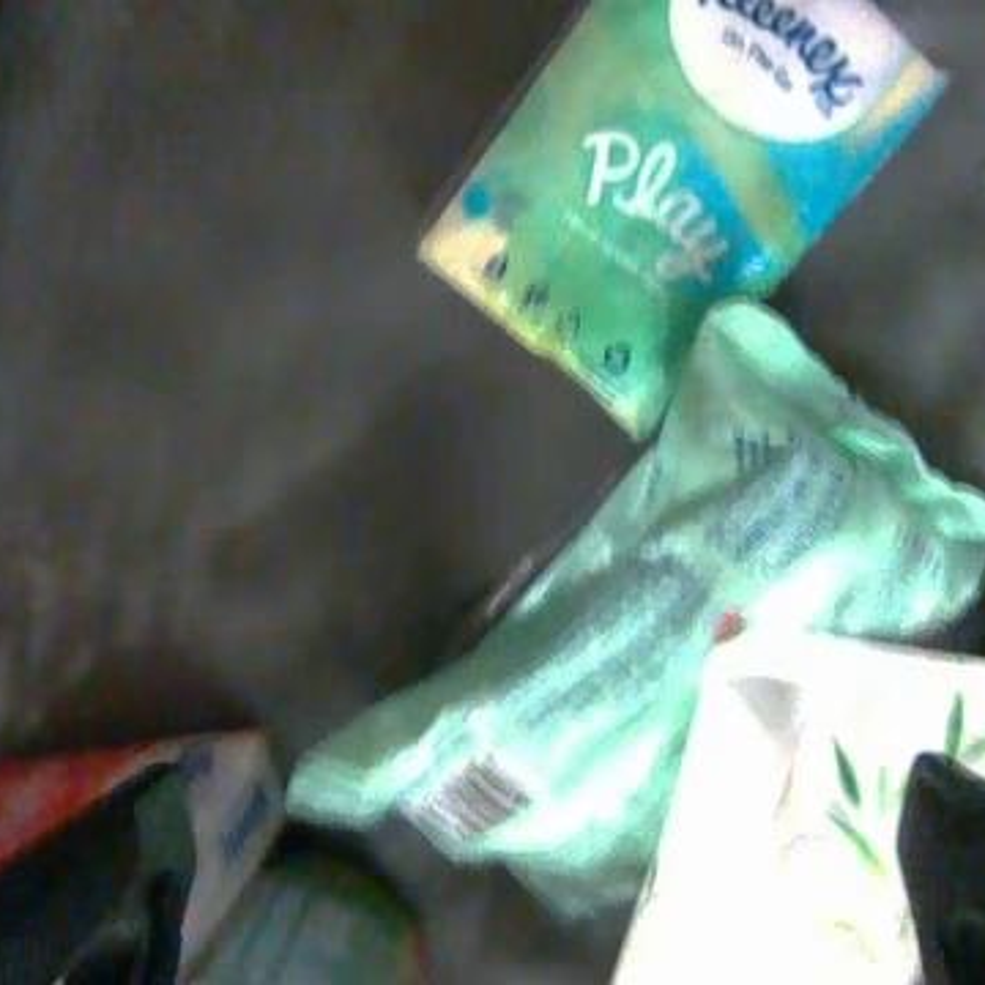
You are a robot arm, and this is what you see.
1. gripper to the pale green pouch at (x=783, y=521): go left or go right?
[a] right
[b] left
a
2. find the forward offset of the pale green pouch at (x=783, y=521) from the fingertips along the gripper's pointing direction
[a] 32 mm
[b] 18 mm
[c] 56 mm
c
